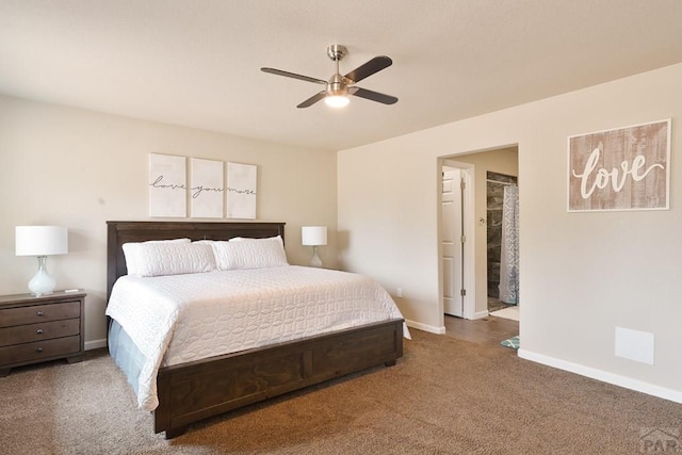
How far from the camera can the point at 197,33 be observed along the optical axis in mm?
2197

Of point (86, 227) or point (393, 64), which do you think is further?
point (86, 227)

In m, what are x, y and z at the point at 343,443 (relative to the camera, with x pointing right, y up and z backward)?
(0.02, -1.22, -2.09)

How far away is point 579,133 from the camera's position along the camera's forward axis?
308 centimetres

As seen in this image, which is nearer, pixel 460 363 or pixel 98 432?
pixel 98 432

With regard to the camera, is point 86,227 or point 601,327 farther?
point 86,227

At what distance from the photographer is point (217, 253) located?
3.95 metres

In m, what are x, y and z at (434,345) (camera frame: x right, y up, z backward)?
(0.96, -1.22, -3.82)

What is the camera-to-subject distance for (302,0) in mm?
1874

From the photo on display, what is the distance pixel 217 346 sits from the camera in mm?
2328

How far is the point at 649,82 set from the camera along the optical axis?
2.72m

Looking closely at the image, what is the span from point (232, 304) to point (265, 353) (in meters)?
0.40

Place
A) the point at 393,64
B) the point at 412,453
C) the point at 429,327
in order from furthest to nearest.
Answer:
the point at 429,327 → the point at 393,64 → the point at 412,453

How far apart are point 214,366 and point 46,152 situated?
9.12 feet

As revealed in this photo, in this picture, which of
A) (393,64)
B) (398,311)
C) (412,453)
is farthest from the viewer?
(398,311)

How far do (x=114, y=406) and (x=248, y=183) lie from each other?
282 centimetres

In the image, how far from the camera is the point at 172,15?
6.60 ft

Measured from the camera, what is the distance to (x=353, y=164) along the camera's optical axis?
17.7 feet

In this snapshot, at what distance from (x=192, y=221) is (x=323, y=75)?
2384 mm

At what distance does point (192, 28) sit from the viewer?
2141mm

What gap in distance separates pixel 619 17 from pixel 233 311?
111 inches

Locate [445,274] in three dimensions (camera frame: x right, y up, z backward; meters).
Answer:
(1.50, -0.67, -5.28)

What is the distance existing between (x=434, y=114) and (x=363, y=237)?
203 cm
